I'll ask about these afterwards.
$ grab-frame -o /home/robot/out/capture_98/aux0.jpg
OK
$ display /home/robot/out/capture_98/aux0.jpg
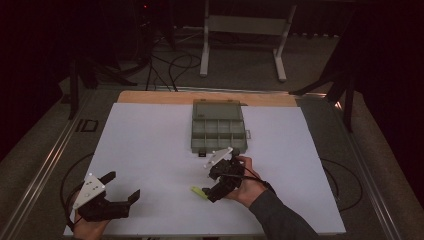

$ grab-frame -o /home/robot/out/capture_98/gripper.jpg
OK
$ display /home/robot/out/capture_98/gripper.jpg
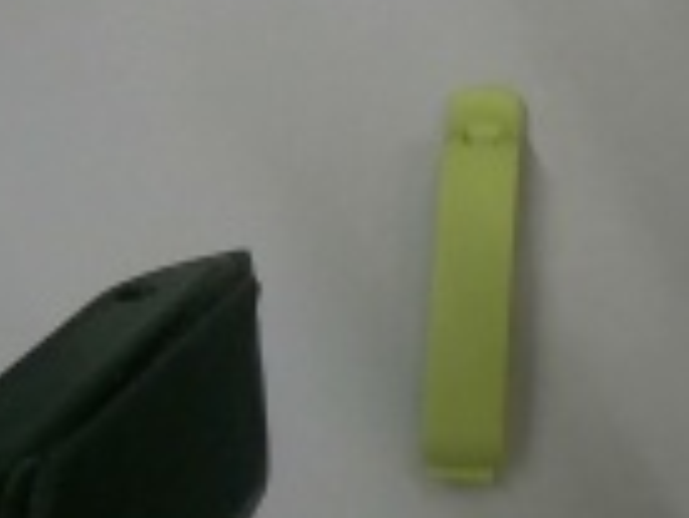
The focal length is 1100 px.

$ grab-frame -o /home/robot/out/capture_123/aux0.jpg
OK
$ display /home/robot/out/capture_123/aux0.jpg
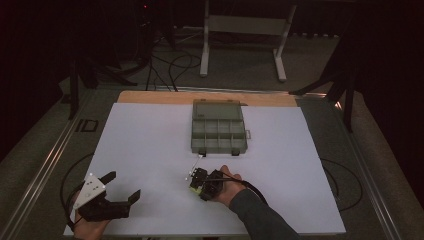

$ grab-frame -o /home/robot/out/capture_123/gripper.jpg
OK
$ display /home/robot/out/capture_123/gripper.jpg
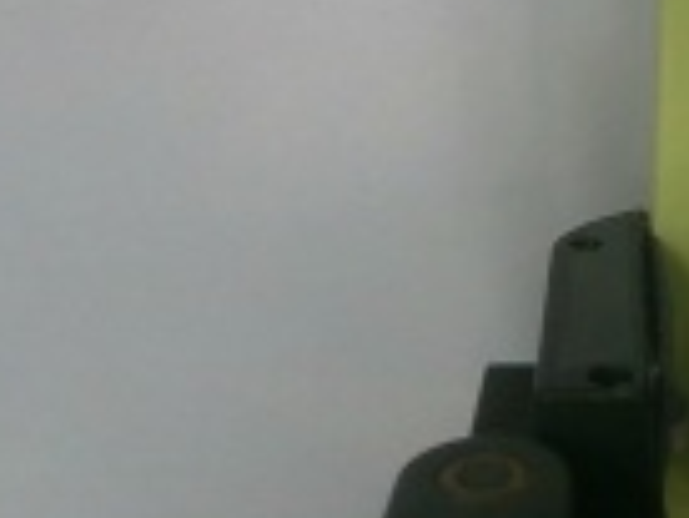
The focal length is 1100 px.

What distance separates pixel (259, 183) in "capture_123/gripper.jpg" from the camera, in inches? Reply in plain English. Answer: Depth: 4.9in.
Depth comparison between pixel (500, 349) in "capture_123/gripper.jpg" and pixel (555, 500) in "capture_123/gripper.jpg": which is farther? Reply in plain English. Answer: Pixel (500, 349) in "capture_123/gripper.jpg" is the farther one.
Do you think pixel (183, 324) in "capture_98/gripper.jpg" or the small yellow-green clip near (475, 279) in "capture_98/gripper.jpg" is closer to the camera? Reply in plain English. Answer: pixel (183, 324) in "capture_98/gripper.jpg"
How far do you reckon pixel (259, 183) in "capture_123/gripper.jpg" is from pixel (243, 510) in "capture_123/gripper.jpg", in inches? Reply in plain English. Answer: About 1.4in.
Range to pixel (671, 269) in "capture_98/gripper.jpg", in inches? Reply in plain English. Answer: The camera is 7.1in from pixel (671, 269) in "capture_98/gripper.jpg".
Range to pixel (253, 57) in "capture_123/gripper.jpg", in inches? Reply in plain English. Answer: The camera is 4.9in from pixel (253, 57) in "capture_123/gripper.jpg".
